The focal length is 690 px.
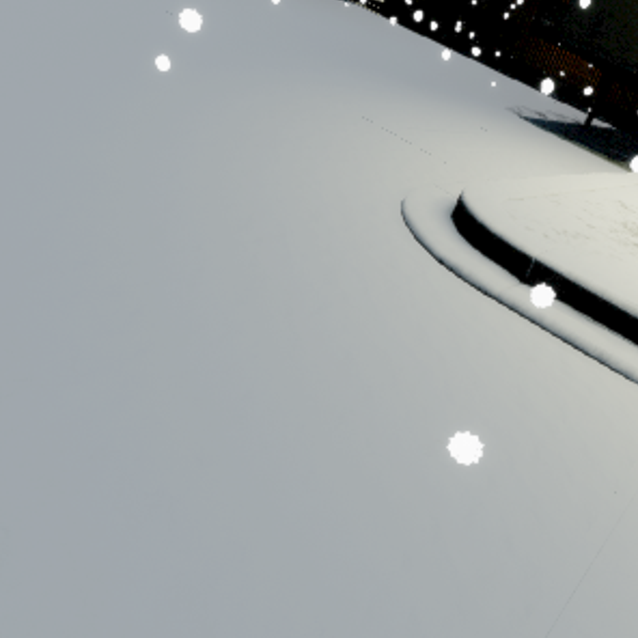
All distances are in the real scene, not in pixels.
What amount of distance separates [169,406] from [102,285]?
84 cm

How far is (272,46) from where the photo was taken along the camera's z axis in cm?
1000

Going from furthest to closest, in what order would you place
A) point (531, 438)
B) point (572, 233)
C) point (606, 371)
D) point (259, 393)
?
point (572, 233) > point (606, 371) > point (531, 438) > point (259, 393)

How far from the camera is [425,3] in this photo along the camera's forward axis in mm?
26199

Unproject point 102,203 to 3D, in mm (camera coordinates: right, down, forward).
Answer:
(-1067, -570, 3829)

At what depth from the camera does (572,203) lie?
637 centimetres

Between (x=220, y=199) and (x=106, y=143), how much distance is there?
0.79 m

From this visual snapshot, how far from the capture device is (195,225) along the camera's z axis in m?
3.95

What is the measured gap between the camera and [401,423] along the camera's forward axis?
9.19 ft

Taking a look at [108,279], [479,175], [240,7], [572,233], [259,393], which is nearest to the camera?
[259,393]

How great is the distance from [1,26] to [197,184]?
287 cm

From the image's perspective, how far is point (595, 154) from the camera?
1219 cm

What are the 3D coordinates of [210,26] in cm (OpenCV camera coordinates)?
(-130, -373, 962)

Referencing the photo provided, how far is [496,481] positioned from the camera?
8.61 feet

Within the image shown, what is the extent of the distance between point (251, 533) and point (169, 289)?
1.46 m

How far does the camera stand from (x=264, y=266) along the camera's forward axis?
375 cm

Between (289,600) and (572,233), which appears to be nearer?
(289,600)

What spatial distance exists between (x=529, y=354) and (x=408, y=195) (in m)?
2.16

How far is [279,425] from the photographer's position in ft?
8.43

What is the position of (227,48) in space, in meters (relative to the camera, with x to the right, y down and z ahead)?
(-0.99, -3.15, 8.73)

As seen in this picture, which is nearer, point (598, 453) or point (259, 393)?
point (259, 393)

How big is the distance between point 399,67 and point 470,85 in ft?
8.03

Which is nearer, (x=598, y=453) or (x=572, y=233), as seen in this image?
(x=598, y=453)
